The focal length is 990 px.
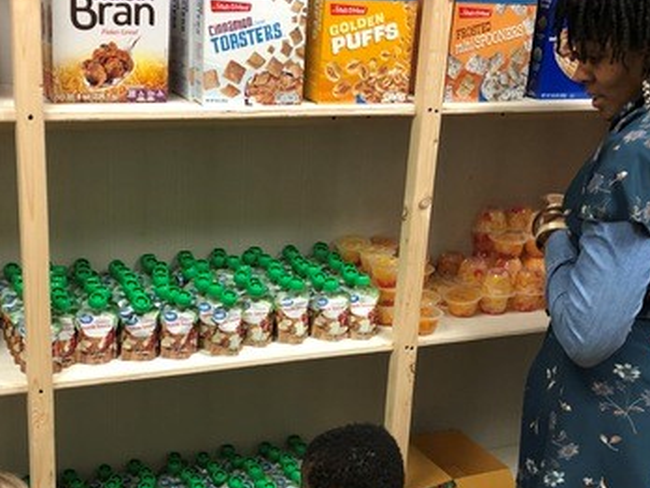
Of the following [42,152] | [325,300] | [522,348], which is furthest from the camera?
[522,348]

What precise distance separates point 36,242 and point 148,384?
0.67 metres

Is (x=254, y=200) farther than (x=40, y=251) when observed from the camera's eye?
Yes

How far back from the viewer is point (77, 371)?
1811mm

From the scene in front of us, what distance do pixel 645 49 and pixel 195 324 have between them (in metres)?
0.95

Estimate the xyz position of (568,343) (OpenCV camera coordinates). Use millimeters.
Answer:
(431, 176, 1765)

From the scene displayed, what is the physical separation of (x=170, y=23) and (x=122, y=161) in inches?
13.1

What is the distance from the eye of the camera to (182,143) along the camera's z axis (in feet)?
6.95

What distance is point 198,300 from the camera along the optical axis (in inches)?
77.4

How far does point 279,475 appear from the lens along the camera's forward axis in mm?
2209

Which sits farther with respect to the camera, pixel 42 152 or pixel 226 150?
pixel 226 150

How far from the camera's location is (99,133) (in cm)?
204

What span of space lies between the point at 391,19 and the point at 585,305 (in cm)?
65

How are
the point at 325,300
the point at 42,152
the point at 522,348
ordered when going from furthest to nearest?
the point at 522,348
the point at 325,300
the point at 42,152

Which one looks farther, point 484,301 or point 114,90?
point 484,301

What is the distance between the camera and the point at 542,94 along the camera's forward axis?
2.13m

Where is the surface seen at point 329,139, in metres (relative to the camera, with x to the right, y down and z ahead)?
(0.01, -0.23, 2.26)

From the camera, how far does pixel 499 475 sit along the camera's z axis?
2348mm

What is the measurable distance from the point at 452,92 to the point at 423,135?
0.13 meters

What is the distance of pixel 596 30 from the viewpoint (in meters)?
1.75

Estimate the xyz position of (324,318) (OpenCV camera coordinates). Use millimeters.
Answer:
(-2, 153, 2025)

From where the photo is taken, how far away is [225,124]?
213 centimetres

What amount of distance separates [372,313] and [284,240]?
0.34 meters
